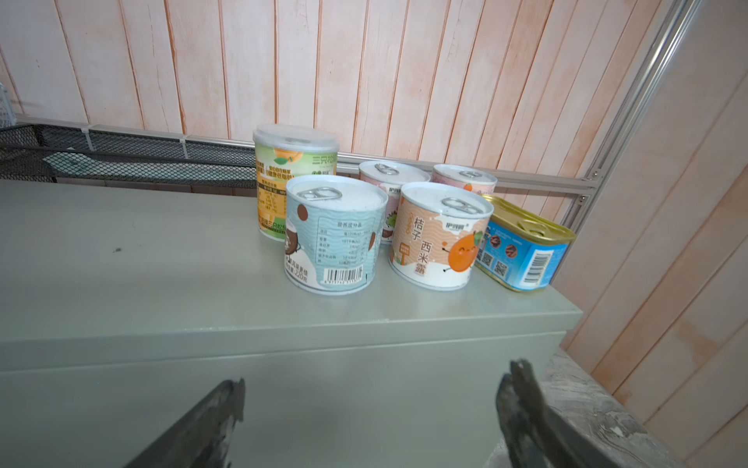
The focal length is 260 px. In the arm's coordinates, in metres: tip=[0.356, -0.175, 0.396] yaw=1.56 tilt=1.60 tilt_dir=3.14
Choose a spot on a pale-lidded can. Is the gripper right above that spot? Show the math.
Pale-lidded can: at (393, 171)
Going straight down, the gripper lands at: (353, 452)
Gap right in the picture ≈ 0.028 m
Gap up in the picture ≈ 0.224 m
Picture right, in the arm's axes = (cos(yaw), sin(yaw)) = (cos(1.56), sin(1.56)) = (0.011, 1.000)
Picture up, in the arm's axes = (-sin(yaw), cos(yaw)) = (-1.000, 0.011)
Move = gap right × picture right + gap up × picture up = 0.028 × (0.011, 1.000) + 0.224 × (-1.000, 0.011) = (-0.224, 0.030) m
New position = tip + move = (0.356, -0.175) + (-0.224, 0.030) = (0.132, -0.145) m
Length of the move = √((-0.224)² + 0.030²) = 0.226 m
Lined up (within 0.02 m)? 0.226 ≥ 0.02, so no
